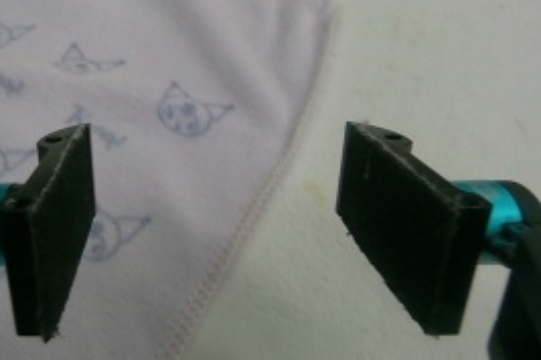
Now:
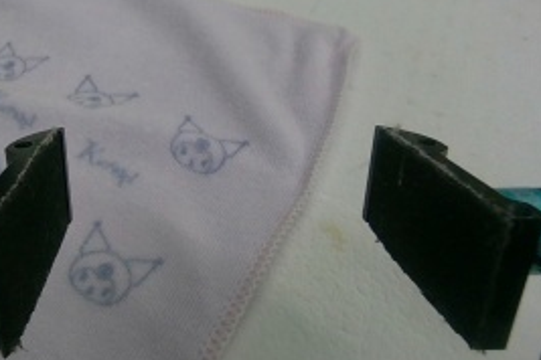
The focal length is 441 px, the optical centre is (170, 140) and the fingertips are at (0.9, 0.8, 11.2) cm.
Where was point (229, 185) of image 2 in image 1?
[215, 146]
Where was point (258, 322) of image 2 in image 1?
[243, 274]
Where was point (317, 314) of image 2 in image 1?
[299, 265]
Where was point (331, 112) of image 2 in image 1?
[313, 77]
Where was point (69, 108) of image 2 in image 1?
[57, 75]
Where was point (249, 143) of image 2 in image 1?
[233, 107]
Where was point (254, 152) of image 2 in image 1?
[239, 115]
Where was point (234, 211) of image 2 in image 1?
[219, 171]
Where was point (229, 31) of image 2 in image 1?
[215, 0]
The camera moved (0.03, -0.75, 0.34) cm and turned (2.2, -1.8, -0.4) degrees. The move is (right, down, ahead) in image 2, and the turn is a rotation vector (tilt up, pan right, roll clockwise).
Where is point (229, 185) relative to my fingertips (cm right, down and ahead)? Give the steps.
In image 1: (215, 146)
Lens distortion: small
Without the rotation = (215, 146) rotated by (-2.2, 1.8, 0.4) degrees = (229, 163)
Shift in y = 163 - 185 = -22 px
Pixels from centre = 163 - 140 = 23 px
Depth = (focal length * move down - pixels from centre * move ahead) / shift = (441 * (-0.75) - 23 * 0.34) / (-22) = (-330.75 - 7.82) / (-22) = -338.57 / (-22) = 15.4 cm
Right of the camera = (x - centre x) * depth / focal length = (229 - 170) * 15.4 / 441 = 2.1 cm
Down from the camera = (y - centre y) * depth / focal length = (185 - 140) * 15.4 / 441 = 1.6 cm
Offset = (right, down, depth) - fingertips = (2.1, 1.6, 15.4) - (0.9, 0.8, 11.2) = (1.2, 0.8, 4.2) cm
Between the fingers? no
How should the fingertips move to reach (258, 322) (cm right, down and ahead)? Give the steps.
In image 1: (243, 274)
Lens distortion: small
Without the rotation = (243, 274) rotated by (-2.2, 1.8, 0.4) degrees = (257, 294)
Shift in y = 294 - 322 = -28 px
Pixels from centre = 294 - 140 = 154 px
Depth = (focal length * move down - pixels from centre * move ahead) / shift = (441 * (-0.75) - 154 * 0.34) / (-28) = (-330.75 - 52.36) / (-28) = -383.11 / (-28) = 13.7 cm
Right of the camera = (x - centre x) * depth / focal length = (258 - 170) * 13.7 / 441 = 2.7 cm
Down from the camera = (y - centre y) * depth / focal length = (322 - 140) * 13.7 / 441 = 5.7 cm
Offset = (right, down, depth) - fingertips = (2.7, 5.7, 13.7) - (0.9, 0.8, 11.2) = (1.8, 4.9, 2.5) cm
Between the fingers? no
